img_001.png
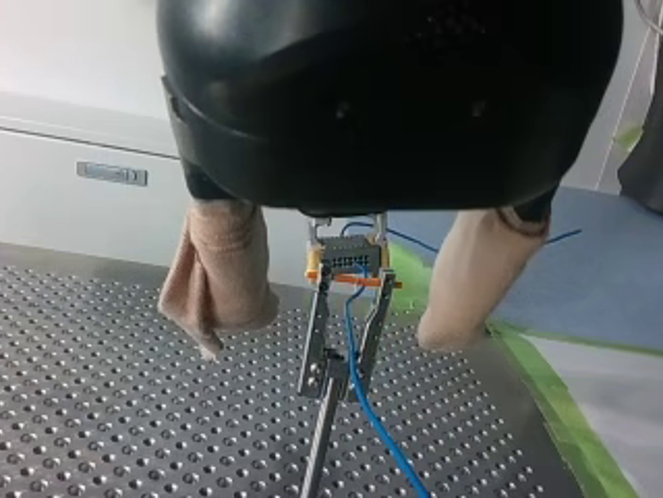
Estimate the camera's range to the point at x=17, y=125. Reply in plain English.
In this image, the depth of the point at x=17, y=125 is roughly 3.4 ft.
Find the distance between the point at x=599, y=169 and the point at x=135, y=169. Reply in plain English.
The actual distance between the point at x=599, y=169 and the point at x=135, y=169 is close to 3.2 ft.
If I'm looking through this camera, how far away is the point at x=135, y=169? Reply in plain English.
The camera sees the point at x=135, y=169 at a depth of 3.5 ft.
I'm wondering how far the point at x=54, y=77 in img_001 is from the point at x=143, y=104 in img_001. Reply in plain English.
The real-world distance between the point at x=143, y=104 in img_001 and the point at x=54, y=77 in img_001 is approximately 0.6 ft.
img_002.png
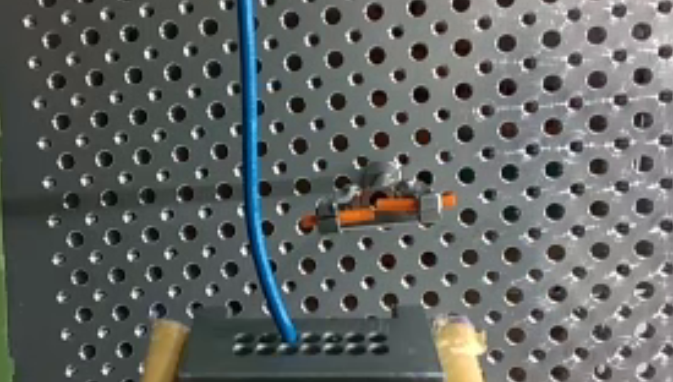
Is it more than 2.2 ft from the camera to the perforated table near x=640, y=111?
nope
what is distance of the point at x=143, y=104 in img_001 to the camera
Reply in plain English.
Measured from the camera, the point at x=143, y=104 in img_001 is 4.1 ft away.
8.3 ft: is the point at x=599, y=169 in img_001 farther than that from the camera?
nope
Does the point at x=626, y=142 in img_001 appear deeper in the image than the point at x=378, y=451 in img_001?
yep
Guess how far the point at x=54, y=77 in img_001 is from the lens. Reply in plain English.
The depth at the point at x=54, y=77 in img_001 is 4.0 ft.
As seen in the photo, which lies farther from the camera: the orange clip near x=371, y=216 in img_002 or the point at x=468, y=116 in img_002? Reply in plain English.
Depth comparison of the orange clip near x=371, y=216 in img_002 and the point at x=468, y=116 in img_002: the farther is the point at x=468, y=116 in img_002.
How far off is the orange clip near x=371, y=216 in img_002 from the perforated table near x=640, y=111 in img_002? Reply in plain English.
A string stretched from the perforated table near x=640, y=111 in img_002 to the orange clip near x=371, y=216 in img_002 would measure 0.6 ft.
